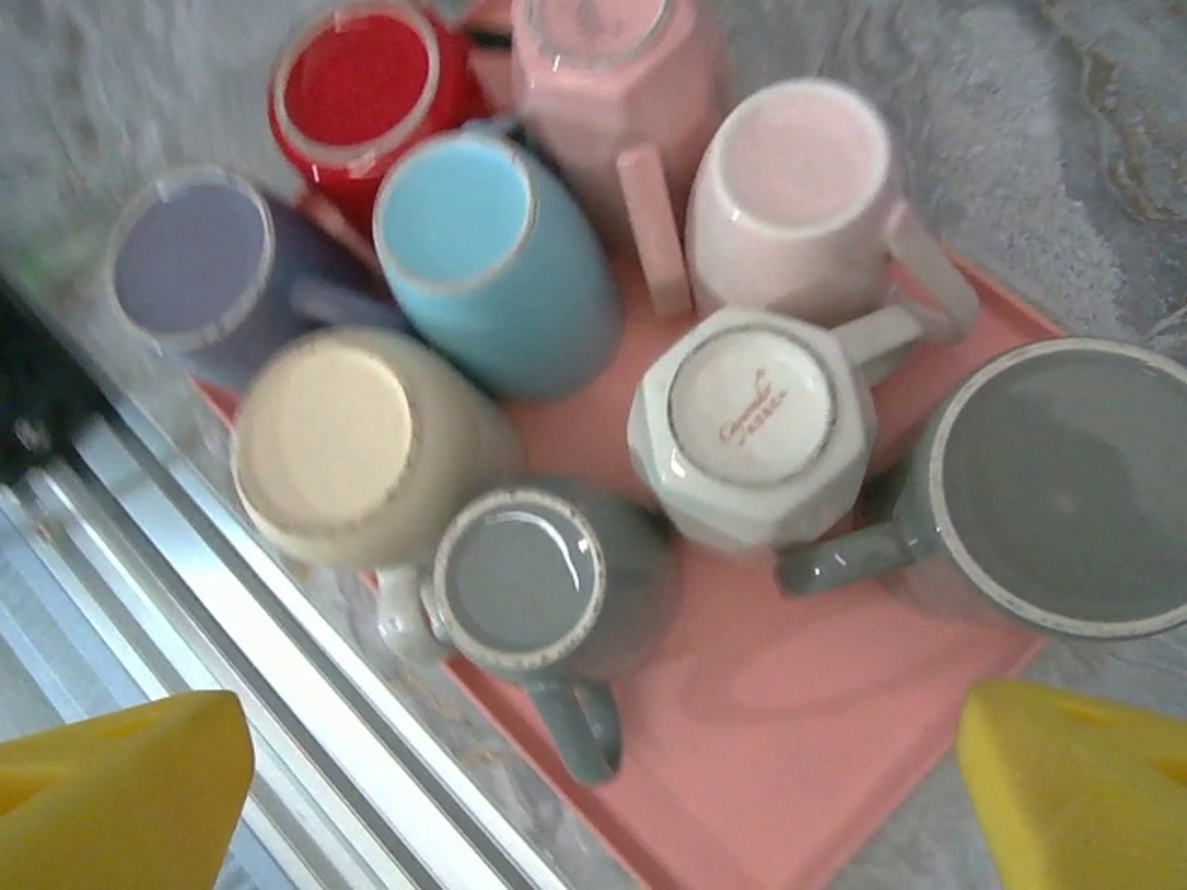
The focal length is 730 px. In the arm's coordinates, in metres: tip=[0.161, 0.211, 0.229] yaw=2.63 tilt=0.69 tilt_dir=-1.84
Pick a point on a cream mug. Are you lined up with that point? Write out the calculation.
Cream mug: pixel (364, 444)
Going straight down, the gripper lands at: (701, 647)
Offset right in the picture ≈ -0.101 m
Offset up in the picture ≈ 0.069 m
Picture right, in the arm's axes = (cos(yaw), sin(yaw)) = (cos(2.63), sin(2.63)) = (-0.872, 0.490)
Picture up, in the arm's axes = (-sin(yaw), cos(yaw)) = (-0.490, -0.872)
Move = offset right · picture right + offset up · picture up = -0.101 · (-0.872, 0.490) + 0.069 · (-0.490, -0.872) = (0.054, -0.110) m
New position = tip + move = (0.161, 0.211) + (0.054, -0.110) = (0.215, 0.101) m
Distance to move = √(0.054² + (-0.110)²) = 0.123 m
Lined up (within 0.02 m)? 0.123 ≥ 0.02, so no
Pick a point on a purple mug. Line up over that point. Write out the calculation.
Purple mug: pixel (225, 273)
Going straight down, the gripper lands at: (701, 647)
Offset right in the picture ≈ -0.165 m
Offset up in the picture ≈ 0.140 m
Picture right, in the arm's axes = (cos(yaw), sin(yaw)) = (cos(2.63), sin(2.63)) = (-0.872, 0.490)
Picture up, in the arm's axes = (-sin(yaw), cos(yaw)) = (-0.490, -0.872)
Move = offset right · picture right + offset up · picture up = -0.165 · (-0.872, 0.490) + 0.140 · (-0.490, -0.872) = (0.075, -0.203) m
New position = tip + move = (0.161, 0.211) + (0.075, -0.203) = (0.236, 0.008) m
Distance to move = √(0.075² + (-0.203)²) = 0.216 m
Lined up before the move (within 0.02 m)? 0.216 ≥ 0.02, so no
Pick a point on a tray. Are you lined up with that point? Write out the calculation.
Tray: pixel (785, 722)
Going straight down, the gripper lands at: (701, 647)
Offset right in the picture ≈ 0.031 m
Offset up in the picture ≈ -0.029 m
Picture right, in the arm's axes = (cos(yaw), sin(yaw)) = (cos(2.63), sin(2.63)) = (-0.872, 0.490)
Picture up, in the arm's axes = (-sin(yaw), cos(yaw)) = (-0.490, -0.872)
Move = offset right · picture right + offset up · picture up = 0.031 · (-0.872, 0.490) + (-0.029) · (-0.490, -0.872) = (-0.013, 0.040) m
New position = tip + move = (0.161, 0.211) + (-0.013, 0.040) = (0.148, 0.251) m
Distance to move = √((-0.013)² + 0.040²) = 0.042 m
Lined up (within 0.02 m)? 0.042 ≥ 0.02, so no
